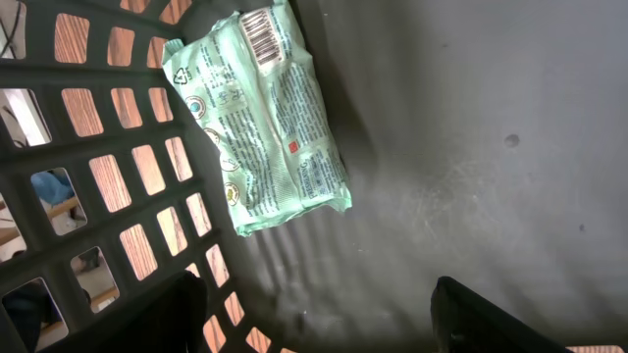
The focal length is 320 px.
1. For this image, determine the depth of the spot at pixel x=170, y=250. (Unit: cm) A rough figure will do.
around 17 cm
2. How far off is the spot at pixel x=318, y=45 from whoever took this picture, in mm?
around 174 mm
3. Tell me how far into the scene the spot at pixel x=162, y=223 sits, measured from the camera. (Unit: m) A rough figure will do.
around 0.17 m
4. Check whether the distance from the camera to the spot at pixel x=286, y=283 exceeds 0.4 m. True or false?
false
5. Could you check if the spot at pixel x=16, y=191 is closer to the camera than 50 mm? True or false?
false
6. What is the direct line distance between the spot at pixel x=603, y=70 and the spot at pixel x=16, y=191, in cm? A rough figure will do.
around 25 cm
